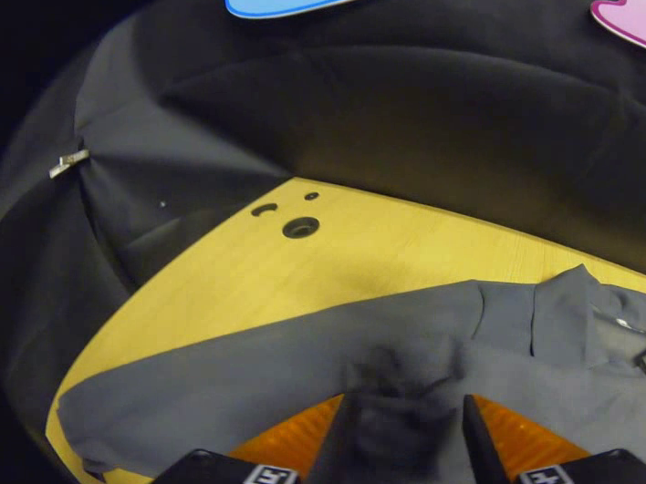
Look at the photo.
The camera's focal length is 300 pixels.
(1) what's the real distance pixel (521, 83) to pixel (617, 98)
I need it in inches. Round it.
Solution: 4 inches.
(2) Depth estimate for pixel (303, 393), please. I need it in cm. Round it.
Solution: 20 centimeters.
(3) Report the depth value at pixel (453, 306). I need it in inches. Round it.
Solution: 10 inches.
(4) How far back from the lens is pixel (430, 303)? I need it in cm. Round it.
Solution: 26 centimeters.
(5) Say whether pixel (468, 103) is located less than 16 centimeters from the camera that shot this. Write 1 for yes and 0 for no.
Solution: 0
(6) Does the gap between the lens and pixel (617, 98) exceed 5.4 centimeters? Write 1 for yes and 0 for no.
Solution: 1
